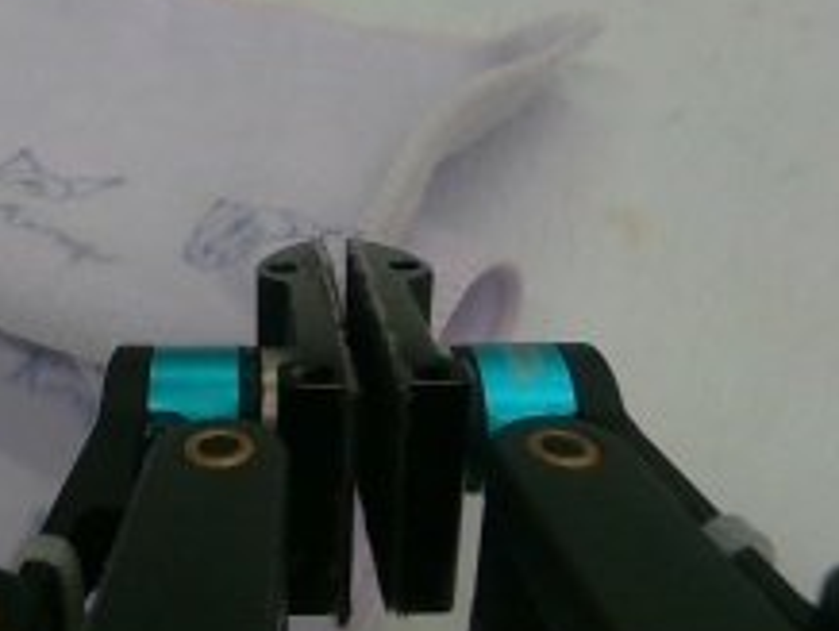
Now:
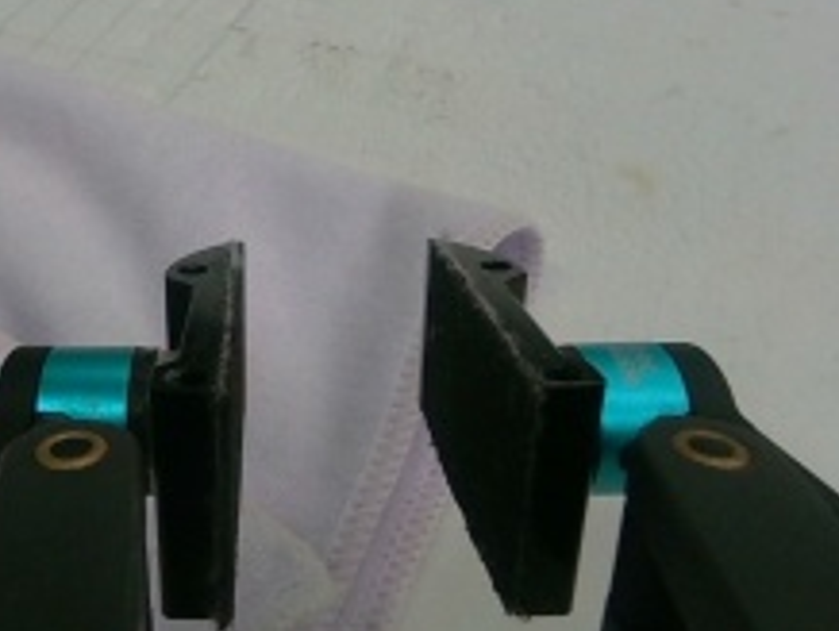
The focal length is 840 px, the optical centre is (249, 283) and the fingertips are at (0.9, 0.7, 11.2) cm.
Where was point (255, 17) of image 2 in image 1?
[223, 18]
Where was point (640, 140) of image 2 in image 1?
[634, 176]
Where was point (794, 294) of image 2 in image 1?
[798, 369]
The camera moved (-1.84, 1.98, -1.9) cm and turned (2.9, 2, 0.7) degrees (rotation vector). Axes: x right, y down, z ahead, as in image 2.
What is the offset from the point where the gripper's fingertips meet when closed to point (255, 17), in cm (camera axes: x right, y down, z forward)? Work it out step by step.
Same point in image 1: (223, 18)
Lens distortion: small
Without the rotation = (223, 18) rotated by (-2.9, -2, -0.7) degrees = (191, 64)
Shift in x = 191 − 255 = -64 px
Pixels from centre = 191 − 249 = -58 px
Depth = (focal length × move right − pixels from centre × move ahead) / shift = (840 × (-1.84) − (-58) × (-1.9)) / (-64) = (-1545.6 − 110.2) / (-64) = -1655.8 / (-64) = 25.9 cm
Right of the camera = (x − centre x) × depth / focal length = (255 − 249) × 25.9 / 840 = 0.2 cm
Down from the camera = (y − centre y) × depth / focal length = (17 − 283) × 25.9 / 840 = -8.2 cm
From the fingertips = (right, down, depth) − fingertips = (0.2, -8.2, 25.9) − (0.9, 0.7, 11.2) = (-0.7, -8.9, 14.7) cm
Between the fingers? no
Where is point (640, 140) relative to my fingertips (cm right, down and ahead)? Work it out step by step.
Same point in image 1: (634, 176)
Lens distortion: small
Without the rotation = (634, 176) rotated by (-2.9, -2, -0.7) degrees = (596, 216)
Shift in y = 216 − 140 = 76 px
Pixels from centre = 216 − 283 = -67 px
Depth = (focal length × move down − pixels from centre × move ahead) / shift = (840 × 1.98 − (-67) × (-1.9)) / 76 = (1663.2 − 127.3) / 76 = 1535.9 / 76 = 20.2 cm
Right of the camera = (x − centre x) × depth / focal length = (640 − 249) × 20.2 / 840 = 9.4 cm
Down from the camera = (y − centre y) × depth / focal length = (140 − 283) × 20.2 / 840 = -3.4 cm
From the fingertips = (right, down, depth) − fingertips = (9.4, -3.4, 20.2) − (0.9, 0.7, 11.2) = (8.5, -4.1, 9.0) cm
Between the fingers? no
